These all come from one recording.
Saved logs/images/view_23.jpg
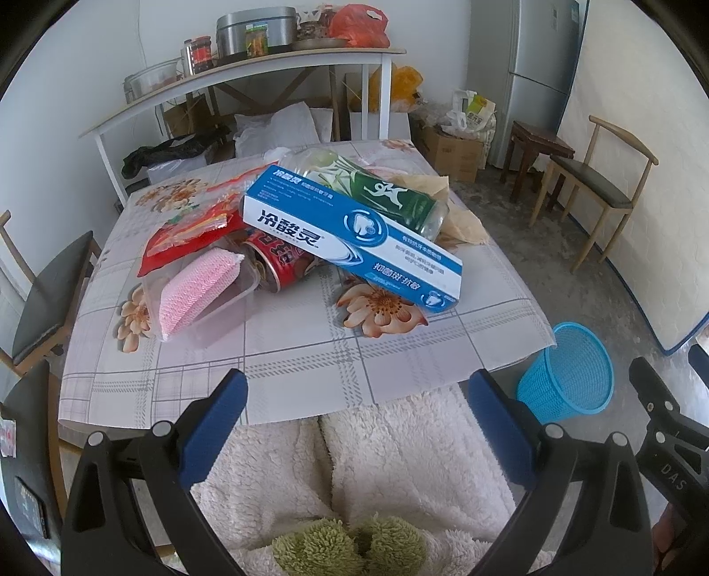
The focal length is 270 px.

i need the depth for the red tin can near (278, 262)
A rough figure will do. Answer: It's about 9 in away.
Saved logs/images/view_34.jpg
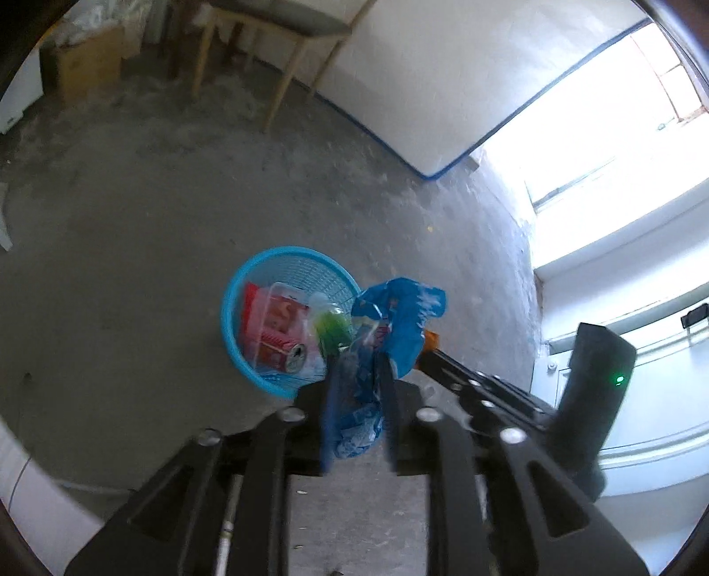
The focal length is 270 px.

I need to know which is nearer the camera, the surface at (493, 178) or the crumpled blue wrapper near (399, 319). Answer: The crumpled blue wrapper near (399, 319) sits closer.
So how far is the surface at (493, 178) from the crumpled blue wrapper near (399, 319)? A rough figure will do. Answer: Looks like 80 in.
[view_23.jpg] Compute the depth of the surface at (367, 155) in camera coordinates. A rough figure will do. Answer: Somewhere near 20 in.
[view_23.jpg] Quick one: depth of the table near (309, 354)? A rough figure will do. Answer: The camera is 9 in from the table near (309, 354).
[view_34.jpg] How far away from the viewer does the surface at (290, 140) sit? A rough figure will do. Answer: Looks like 32 in.
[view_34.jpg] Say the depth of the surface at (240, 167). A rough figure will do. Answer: Close to 27 in.
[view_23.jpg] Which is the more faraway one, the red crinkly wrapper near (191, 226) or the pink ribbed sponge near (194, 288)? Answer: The red crinkly wrapper lies farther out.
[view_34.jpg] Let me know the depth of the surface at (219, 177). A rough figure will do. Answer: That's 25 in.
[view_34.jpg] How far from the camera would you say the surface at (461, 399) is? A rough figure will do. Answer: Approximately 7 in.
